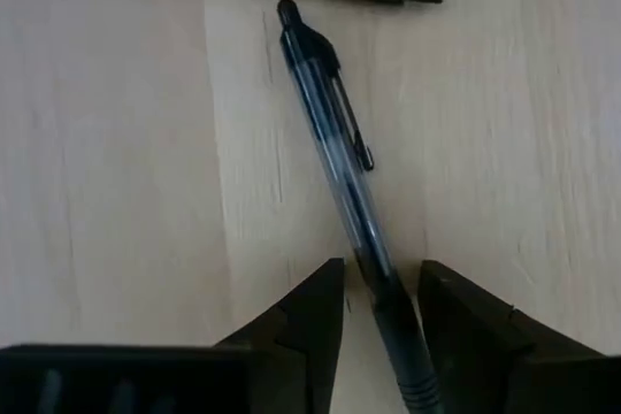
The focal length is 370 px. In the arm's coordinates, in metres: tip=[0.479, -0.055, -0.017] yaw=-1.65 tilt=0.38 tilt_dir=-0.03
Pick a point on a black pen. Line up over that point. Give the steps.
Black pen: at (340, 196)
Spot straight below the gripper: (380, 276)
Error right in the image ≈ -0.011 m
Error up in the image ≈ 0.022 m
Image right, in the arm's axes = (cos(yaw), sin(yaw)) = (cos(-1.65), sin(-1.65)) = (-0.079, -0.997)
Image up, in the arm's axes = (-sin(yaw), cos(yaw)) = (0.997, -0.079)
Move = error right * image right + error up * image up = -0.011 * (-0.079, -0.997) + 0.022 * (0.997, -0.079) = (0.023, 0.009) m
Target = tip + move = (0.479, -0.055) + (0.023, 0.009) = (0.502, -0.046) m
Distance to move = sqrt(0.023^2 + 0.009^2) = 0.025 m
Lined up before moving (within 0.02 m)? 0.025 >= 0.02, so no
